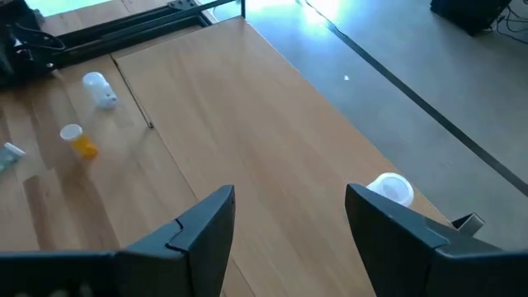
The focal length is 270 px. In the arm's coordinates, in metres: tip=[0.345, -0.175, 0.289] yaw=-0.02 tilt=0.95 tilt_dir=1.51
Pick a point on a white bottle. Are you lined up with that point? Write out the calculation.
White bottle: at (389, 190)
Where the gripper would land, going straight down: (271, 265)
Offset right in the image ~ 0.094 m
Offset up in the image ~ 0.049 m
Image right, in the arm's axes = (cos(yaw), sin(yaw)) = (cos(-0.02), sin(-0.02)) = (1.000, -0.020)
Image up, in the arm's axes = (-sin(yaw), cos(yaw)) = (0.020, 1.000)
Move = offset right * image right + offset up * image up = 0.094 * (1.000, -0.020) + 0.049 * (0.020, 1.000) = (0.095, 0.047) m
Goal = tip + move = (0.345, -0.175) + (0.095, 0.047) = (0.440, -0.128) m
Distance to move = sqrt(0.095**2 + 0.047**2) = 0.106 m
Lined up (within 0.02 m)? 0.106 >= 0.02, so no
